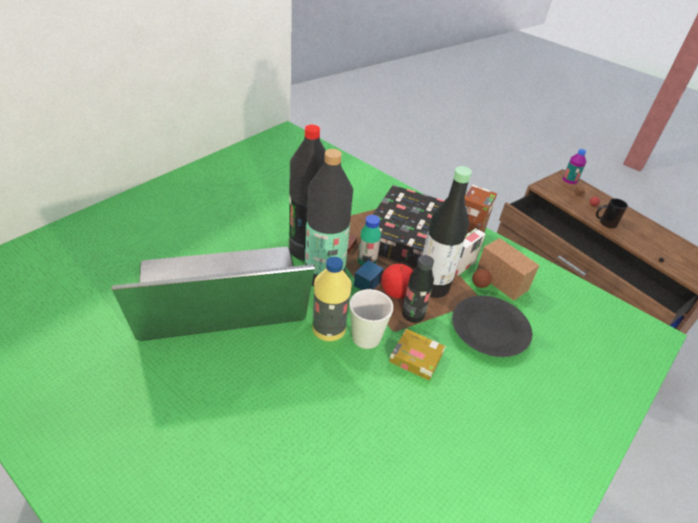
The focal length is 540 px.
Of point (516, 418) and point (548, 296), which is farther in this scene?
point (548, 296)

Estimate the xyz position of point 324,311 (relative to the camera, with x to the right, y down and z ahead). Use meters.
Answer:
(-0.045, 0.093, 0.998)

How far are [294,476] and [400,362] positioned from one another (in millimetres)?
288

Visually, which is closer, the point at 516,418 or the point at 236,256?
the point at 516,418

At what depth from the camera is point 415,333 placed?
1.051 m

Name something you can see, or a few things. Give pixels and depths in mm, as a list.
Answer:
- ball (482, 278): 1170 mm
- cup (371, 310): 1060 mm
- bottle (418, 290): 1042 mm
- box (404, 224): 1252 mm

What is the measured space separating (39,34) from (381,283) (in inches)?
32.55

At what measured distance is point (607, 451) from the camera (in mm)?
925

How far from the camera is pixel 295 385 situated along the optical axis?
97.1 cm

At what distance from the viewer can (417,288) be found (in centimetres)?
104.0

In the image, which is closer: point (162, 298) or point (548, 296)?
point (162, 298)

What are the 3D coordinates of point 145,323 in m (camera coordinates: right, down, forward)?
(-0.365, 0.112, 0.959)

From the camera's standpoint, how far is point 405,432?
91.9cm

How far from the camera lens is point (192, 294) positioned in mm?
902

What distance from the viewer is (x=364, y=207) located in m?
1.383

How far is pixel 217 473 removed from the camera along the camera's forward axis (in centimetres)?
84.1

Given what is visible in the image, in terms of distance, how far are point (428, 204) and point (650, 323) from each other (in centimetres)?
55.8

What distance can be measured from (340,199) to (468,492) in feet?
1.793
